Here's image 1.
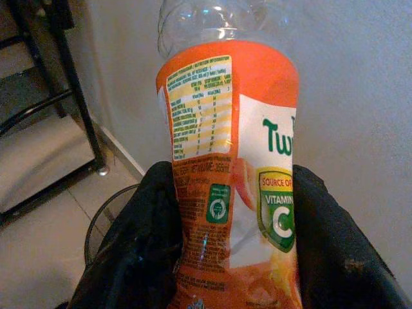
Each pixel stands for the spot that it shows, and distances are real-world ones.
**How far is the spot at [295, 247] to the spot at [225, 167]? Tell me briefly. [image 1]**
Best guess: 30 millimetres.

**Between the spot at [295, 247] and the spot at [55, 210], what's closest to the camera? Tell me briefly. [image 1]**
the spot at [295, 247]

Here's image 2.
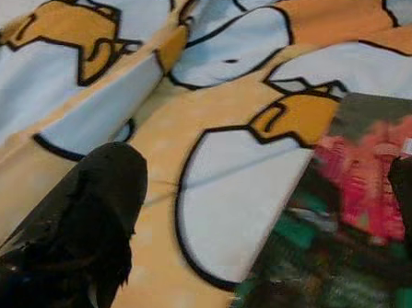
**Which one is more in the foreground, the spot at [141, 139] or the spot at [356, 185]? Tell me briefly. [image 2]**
The spot at [356, 185] is nearer.

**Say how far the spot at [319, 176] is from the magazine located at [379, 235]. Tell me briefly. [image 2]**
Roughly 50 millimetres in a straight line.

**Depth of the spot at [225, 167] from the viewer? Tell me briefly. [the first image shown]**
That's 71 millimetres.

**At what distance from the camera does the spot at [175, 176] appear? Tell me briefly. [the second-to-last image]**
82 millimetres or so.

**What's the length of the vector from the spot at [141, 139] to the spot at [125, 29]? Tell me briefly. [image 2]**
Estimated: 121 millimetres.

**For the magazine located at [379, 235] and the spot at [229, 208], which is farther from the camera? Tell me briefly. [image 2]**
I think the spot at [229, 208].

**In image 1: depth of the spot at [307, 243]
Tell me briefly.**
The camera is 70 millimetres from the spot at [307, 243].

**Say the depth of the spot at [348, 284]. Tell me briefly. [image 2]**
About 181 millimetres.

